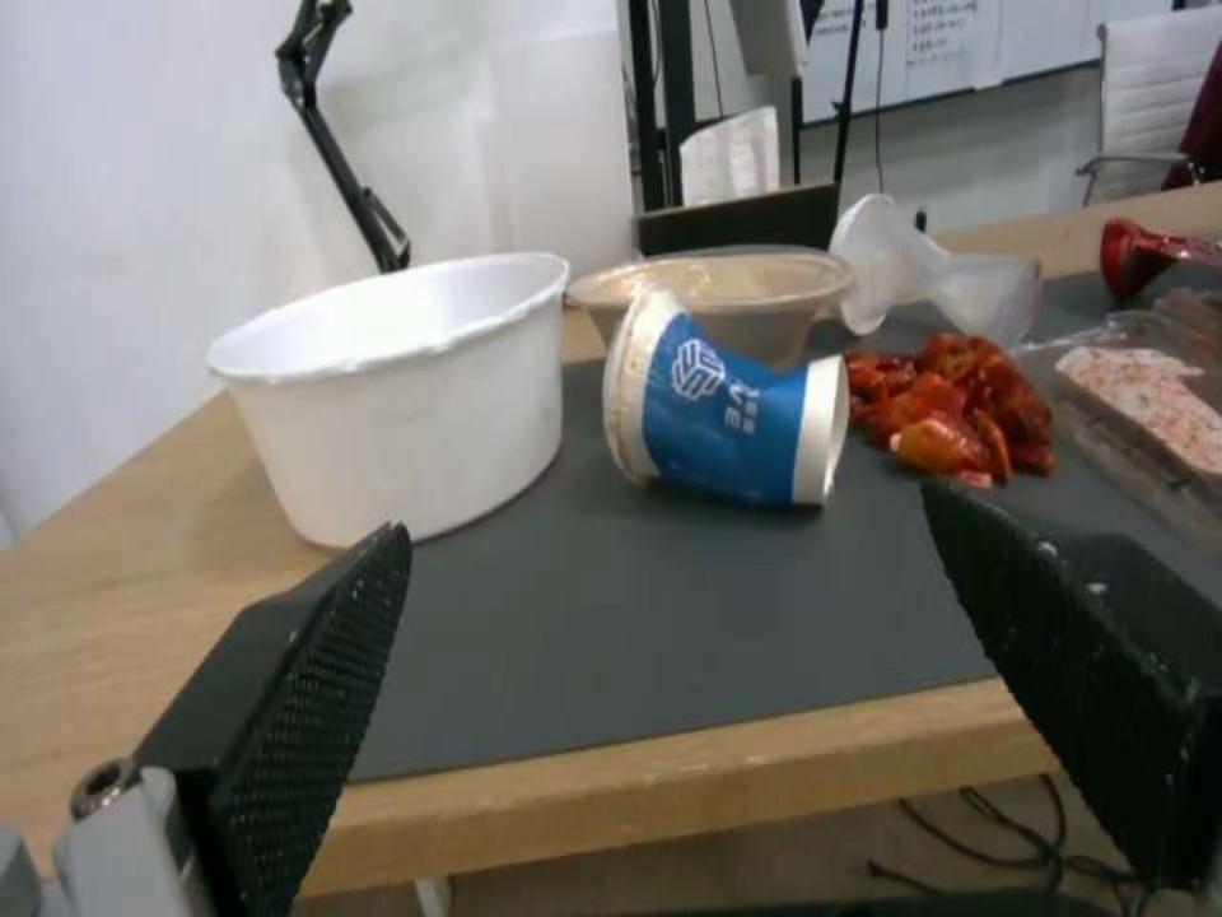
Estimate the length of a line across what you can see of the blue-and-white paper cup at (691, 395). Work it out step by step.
True size ≈ 13.0 cm
Edge pixels: (604, 373), (845, 436)
Size in the image = √((845 − 604)² + (436 − 373)²) = 249 px
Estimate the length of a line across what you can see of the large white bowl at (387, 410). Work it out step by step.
True size ≈ 18.0 cm
Edge pixels: (255, 444), (560, 366)
Size in the image = √((560 − 255)² + (444 − 366)²) = 315 px
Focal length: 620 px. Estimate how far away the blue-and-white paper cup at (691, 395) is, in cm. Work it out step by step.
Depth = focal length × true size ÷ size in the image = 620 × 13.0 ÷ 249 = 32.4 cm
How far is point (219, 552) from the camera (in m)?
0.41
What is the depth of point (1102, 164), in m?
1.86
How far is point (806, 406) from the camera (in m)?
0.29
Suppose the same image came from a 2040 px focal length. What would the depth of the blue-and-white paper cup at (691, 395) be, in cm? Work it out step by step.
Depth = focal length × true size ÷ size in the image = 2040 × 13.0 ÷ 249 = 106.5 cm
